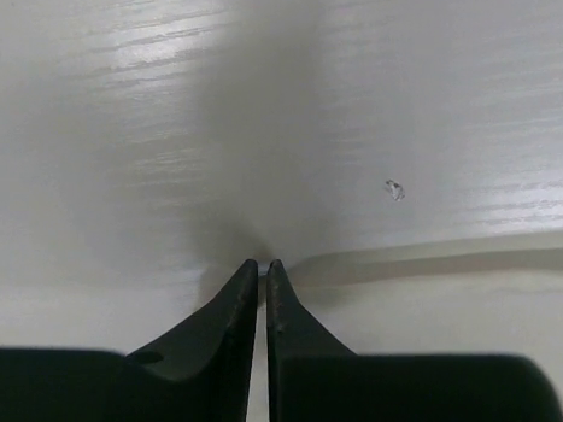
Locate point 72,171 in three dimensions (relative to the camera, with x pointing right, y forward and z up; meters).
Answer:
(-0.060, 0.136, 0.011)

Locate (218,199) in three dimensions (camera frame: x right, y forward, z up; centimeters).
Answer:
(-1.9, 14.1, 0.3)

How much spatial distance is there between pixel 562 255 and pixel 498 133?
0.049 metres

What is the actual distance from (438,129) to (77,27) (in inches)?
3.93

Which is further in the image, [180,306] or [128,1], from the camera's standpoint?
[180,306]

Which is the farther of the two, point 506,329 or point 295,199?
point 506,329

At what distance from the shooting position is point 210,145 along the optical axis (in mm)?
134

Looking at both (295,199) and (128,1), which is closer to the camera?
(128,1)

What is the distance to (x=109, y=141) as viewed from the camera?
13.3 centimetres

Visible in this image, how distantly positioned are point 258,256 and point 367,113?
5.4cm

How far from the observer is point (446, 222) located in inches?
5.70

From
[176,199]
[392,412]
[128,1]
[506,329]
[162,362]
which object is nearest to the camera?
[392,412]

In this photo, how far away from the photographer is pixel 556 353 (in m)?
0.166

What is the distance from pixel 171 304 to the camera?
0.156 meters

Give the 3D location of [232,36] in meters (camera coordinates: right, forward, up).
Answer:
(-0.013, 0.122, 0.045)

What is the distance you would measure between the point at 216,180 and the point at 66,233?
50 millimetres

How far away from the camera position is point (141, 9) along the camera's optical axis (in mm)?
119

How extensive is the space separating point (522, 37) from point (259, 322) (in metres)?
0.114

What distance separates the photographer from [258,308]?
15.4 centimetres

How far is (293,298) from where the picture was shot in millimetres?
112

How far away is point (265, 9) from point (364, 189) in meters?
0.057

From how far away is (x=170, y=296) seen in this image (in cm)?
15.4

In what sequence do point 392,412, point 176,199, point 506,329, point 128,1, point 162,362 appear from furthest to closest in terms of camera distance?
point 506,329, point 176,199, point 128,1, point 162,362, point 392,412
